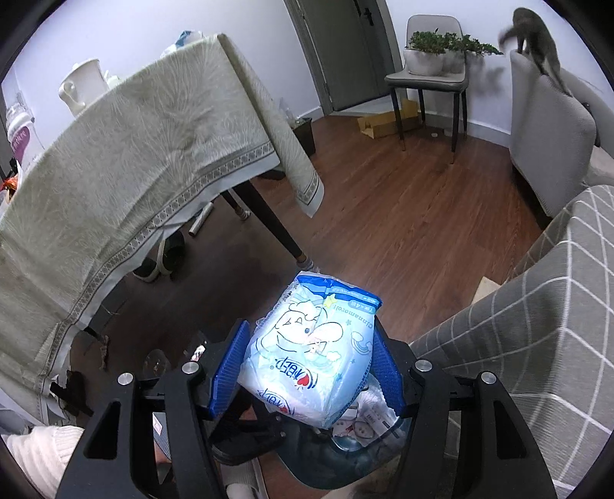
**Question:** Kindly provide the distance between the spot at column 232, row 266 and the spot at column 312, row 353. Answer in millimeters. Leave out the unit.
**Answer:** 896

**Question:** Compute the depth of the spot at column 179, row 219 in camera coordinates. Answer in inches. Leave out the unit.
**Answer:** 14

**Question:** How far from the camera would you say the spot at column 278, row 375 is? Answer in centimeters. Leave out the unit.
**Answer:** 9

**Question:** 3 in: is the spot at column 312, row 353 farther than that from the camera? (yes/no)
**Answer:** Yes

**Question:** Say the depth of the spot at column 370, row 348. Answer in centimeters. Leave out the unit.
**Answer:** 10

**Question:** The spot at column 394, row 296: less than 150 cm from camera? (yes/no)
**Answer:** Yes

